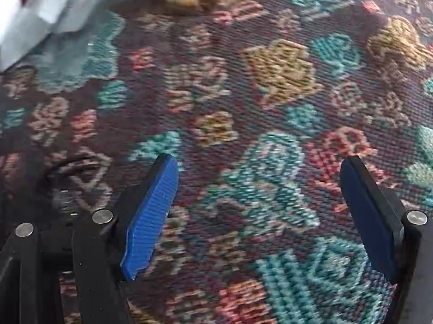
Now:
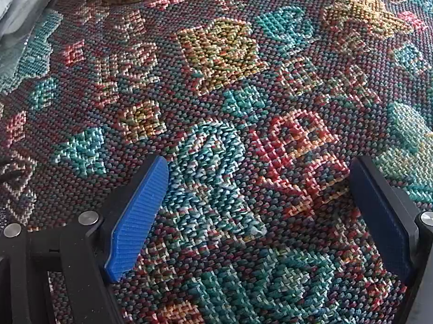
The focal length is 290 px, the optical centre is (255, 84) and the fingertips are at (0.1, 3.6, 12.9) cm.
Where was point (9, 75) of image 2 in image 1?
[70, 73]
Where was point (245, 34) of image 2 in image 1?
[303, 57]
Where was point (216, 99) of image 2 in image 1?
[279, 114]
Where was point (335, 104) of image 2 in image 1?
[375, 124]
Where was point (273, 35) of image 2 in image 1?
[325, 59]
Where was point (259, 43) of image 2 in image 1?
[314, 66]
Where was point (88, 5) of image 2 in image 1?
[151, 12]
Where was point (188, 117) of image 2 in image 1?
[257, 128]
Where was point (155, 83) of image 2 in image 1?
[226, 95]
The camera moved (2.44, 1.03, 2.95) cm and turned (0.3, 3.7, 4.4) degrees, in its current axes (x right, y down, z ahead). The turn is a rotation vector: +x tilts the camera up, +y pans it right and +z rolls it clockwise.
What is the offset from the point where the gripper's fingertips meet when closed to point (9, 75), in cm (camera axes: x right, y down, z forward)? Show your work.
Same point in image 1: (70, 73)
Lens distortion: too large to triangulate
Depth ≈ 15.9 cm
Right of the camera ≈ -18.6 cm
Down from the camera ≈ -0.6 cm
From the fingertips = (right, down, depth) - fingertips = (-18.6, -0.6, 15.9) - (0.1, 3.6, 12.9) = (-18.7, -4.2, 3.0) cm
Between the fingers? no
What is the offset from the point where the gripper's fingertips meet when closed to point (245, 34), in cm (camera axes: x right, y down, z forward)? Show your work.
Same point in image 1: (303, 57)
Lens distortion: small
Corrected for the turn = (303, 57) rotated by (-0.3, -3.7, -4.4) degrees = (282, 56)
Shift in x = 282 - 245 = 37 px
Pixels from centre = 282 - 255 = 27 px
Depth = (focal length × move right - pixels from centre × move ahead) / shift = (290 × 2.44 - 27 × 2.95) / 37 = (707.6 - 79.65) / 37 = 627.95 / 37 = 17.0 cm
Right of the camera = (x - centre x) × depth / focal length = (245 - 255) × 17.0 / 290 = -0.6 cm
Down from the camera = (y - centre y) × depth / focal length = (34 - 84) × 17.0 / 290 = -2.9 cm
From the fingertips = (right, down, depth) - fingertips = (-0.6, -2.9, 17.0) - (0.1, 3.6, 12.9) = (-0.7, -6.5, 4.1) cm
Between the fingers? no
